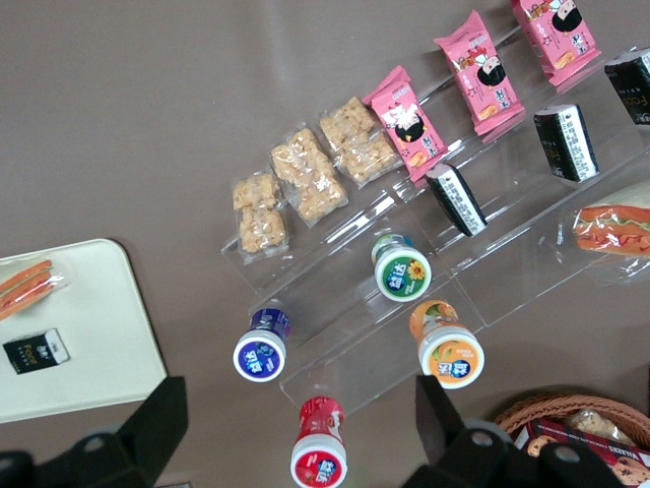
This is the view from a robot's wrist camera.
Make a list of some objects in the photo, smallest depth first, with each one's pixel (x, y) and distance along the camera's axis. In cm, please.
orange labeled bottle: [448, 351], 34.0 cm
wrapped sandwich: [619, 223], 34.6 cm
black small box: [565, 139], 38.0 cm
black small box: [452, 192], 39.6 cm
pink snack packet: [557, 31], 42.5 cm
pink snack packet: [492, 100], 44.3 cm
pink snack packet: [394, 101], 44.8 cm
red cookie box: [631, 465], 50.3 cm
wrapped sandwich: [23, 283], 54.6 cm
brown wicker basket: [553, 407], 55.2 cm
black small box: [46, 349], 58.5 cm
clear plastic display rack: [348, 343], 59.0 cm
white tray: [101, 318], 59.9 cm

